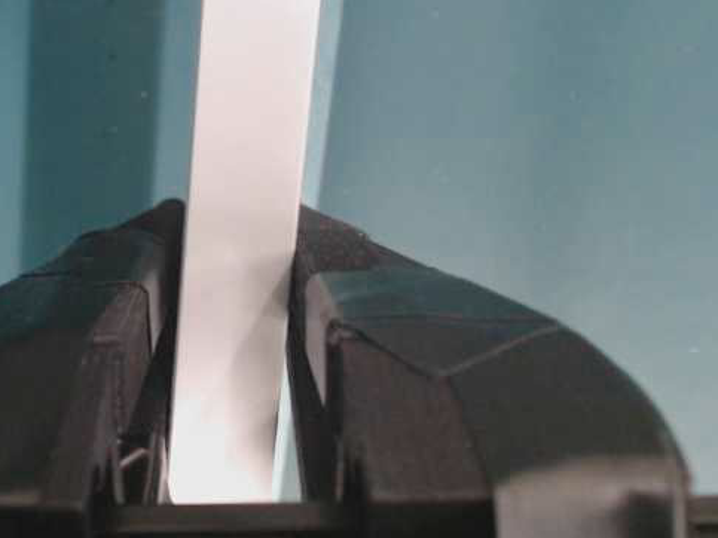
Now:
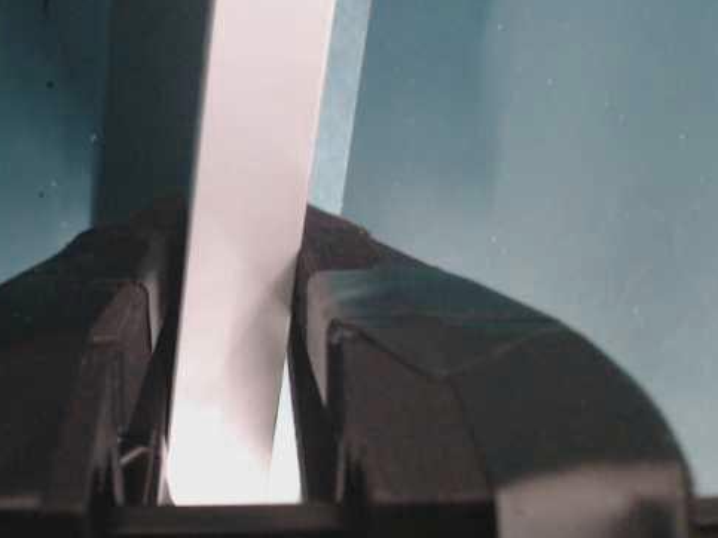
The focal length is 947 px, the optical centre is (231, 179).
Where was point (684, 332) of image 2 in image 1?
[573, 245]
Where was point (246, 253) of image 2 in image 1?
moved
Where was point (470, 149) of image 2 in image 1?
[411, 108]
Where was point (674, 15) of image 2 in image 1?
[546, 12]
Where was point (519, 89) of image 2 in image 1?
[443, 65]
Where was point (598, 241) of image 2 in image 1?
[506, 176]
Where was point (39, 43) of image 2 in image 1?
[111, 35]
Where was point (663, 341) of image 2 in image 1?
[559, 252]
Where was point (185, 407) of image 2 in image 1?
moved
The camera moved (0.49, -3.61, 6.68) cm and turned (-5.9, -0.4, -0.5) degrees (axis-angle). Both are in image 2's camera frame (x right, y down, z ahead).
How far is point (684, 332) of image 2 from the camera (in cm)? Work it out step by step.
Same point in image 1: (573, 245)
Lens distortion: small
Without the rotation = (573, 245) rotated by (5.9, 0.4, 0.5) degrees = (580, 150)
Parallax in y = 150 − 332 = -182 px
Pixels from centre = 150 − 179 = -29 px
Depth = (focal length × move down − pixels from centre × move ahead) ÷ parallax = (947 × (-3.61) − (-29) × 6.68) ÷ (-182) = (-3418.67 − (-193.72)) ÷ (-182) = -3224.95 ÷ (-182) = 17.7 cm
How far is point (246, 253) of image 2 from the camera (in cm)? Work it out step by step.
Same point in image 1: it moved, so can't triangulate
Estimated depth ≈ 12.3 cm
